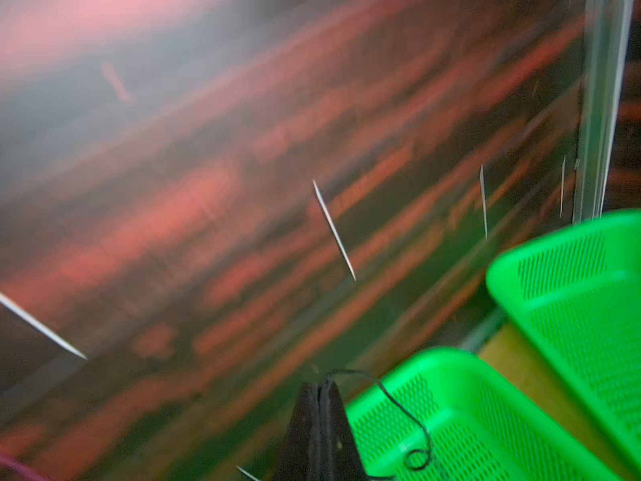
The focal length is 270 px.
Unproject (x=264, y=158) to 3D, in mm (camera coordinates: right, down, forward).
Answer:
(-47, -64, 227)

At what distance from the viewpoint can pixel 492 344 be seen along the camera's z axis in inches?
18.15

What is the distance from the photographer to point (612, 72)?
42.5cm

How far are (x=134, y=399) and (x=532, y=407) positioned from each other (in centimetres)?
39.8

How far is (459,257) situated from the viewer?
406 millimetres

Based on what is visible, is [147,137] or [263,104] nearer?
[147,137]

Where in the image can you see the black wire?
[404, 405]

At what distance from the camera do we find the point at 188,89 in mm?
190

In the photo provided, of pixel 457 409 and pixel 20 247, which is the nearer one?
pixel 20 247

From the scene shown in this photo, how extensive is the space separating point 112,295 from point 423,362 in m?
0.371

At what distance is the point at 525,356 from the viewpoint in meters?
0.424

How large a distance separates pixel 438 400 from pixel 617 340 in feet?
0.866

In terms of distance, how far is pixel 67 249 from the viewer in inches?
7.15

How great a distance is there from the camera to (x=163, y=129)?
0.620 ft

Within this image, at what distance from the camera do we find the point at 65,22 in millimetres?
154

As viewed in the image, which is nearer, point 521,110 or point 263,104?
point 263,104

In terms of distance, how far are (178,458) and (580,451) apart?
39.0cm

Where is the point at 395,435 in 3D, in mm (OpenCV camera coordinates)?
(107, 261, 384)
